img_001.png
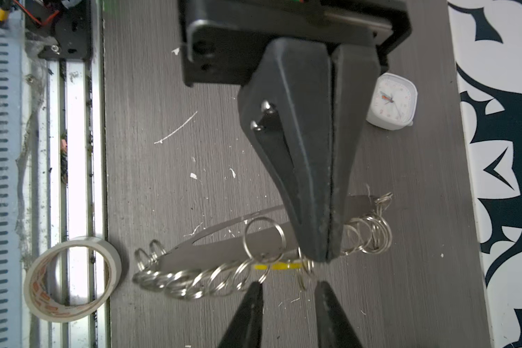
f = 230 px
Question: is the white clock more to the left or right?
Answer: right

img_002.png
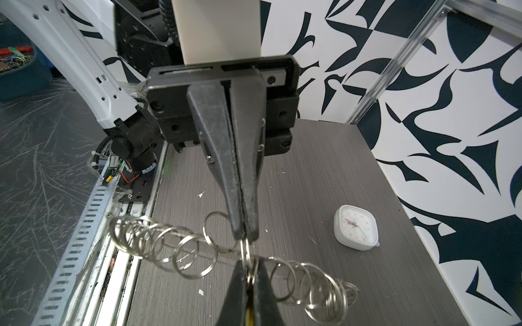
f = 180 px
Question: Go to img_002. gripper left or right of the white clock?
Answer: left

